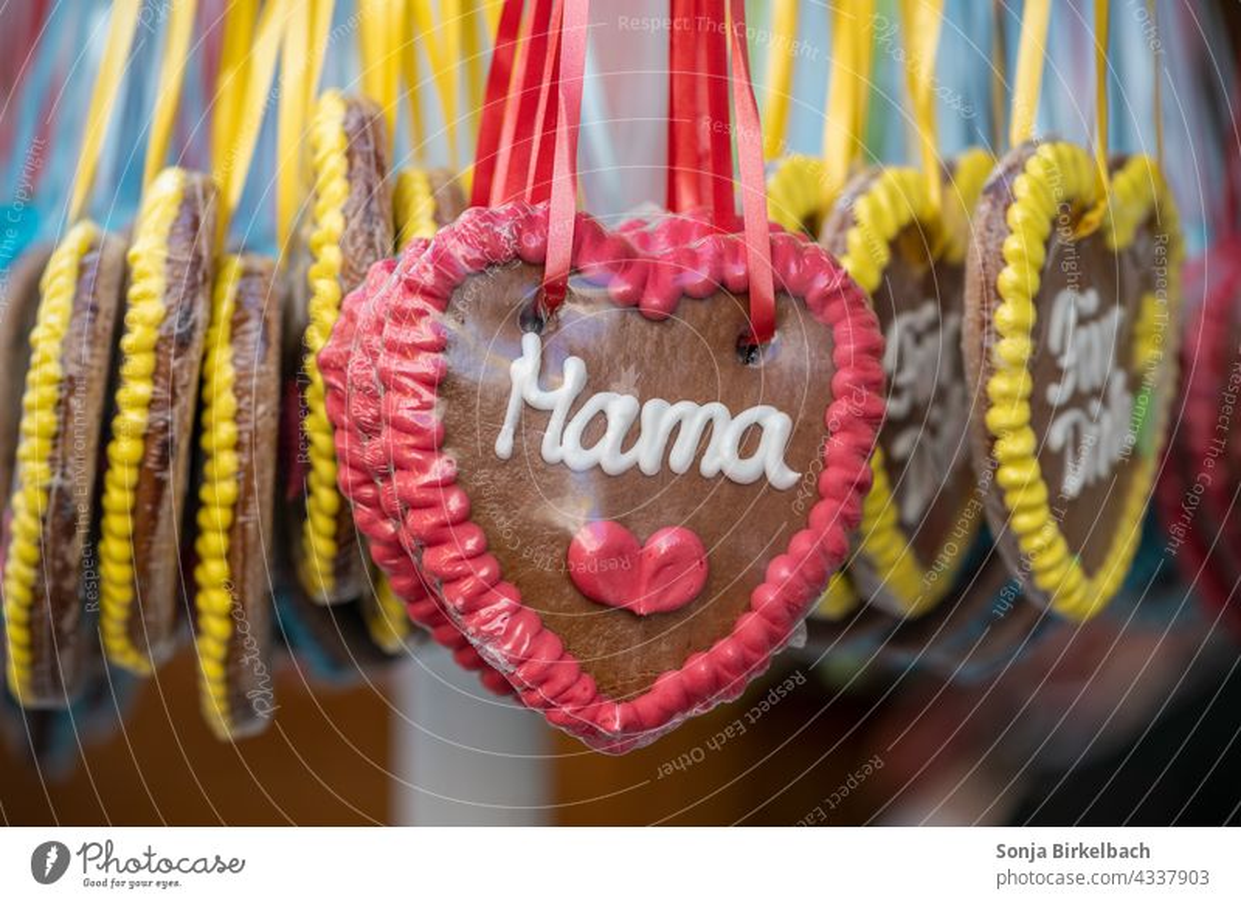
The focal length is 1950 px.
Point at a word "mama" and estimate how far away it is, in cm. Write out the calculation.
Position in the image: (650, 429)
Edges: (511, 401), (799, 475)
Span in the image = √((799 - 511)² + (475 - 401)²) = 297 px
Real span ≈ 7.8 cm
Depth = focal length × real span / span in the image = 1950 × 7.8 / 297 = 51.2 cm
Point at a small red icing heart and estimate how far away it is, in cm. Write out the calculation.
Position in the image: (638, 567)
Edges: (570, 559), (706, 574)
Span in the image = √((706 - 570)² + (574 - 559)²) = 137 px
Real span ≈ 3.6 cm
Depth = focal length × real span / span in the image = 1950 × 3.6 / 137 = 51.2 cm
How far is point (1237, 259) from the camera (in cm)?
62.7
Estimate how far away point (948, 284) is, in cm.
60.4
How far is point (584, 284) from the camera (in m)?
0.504
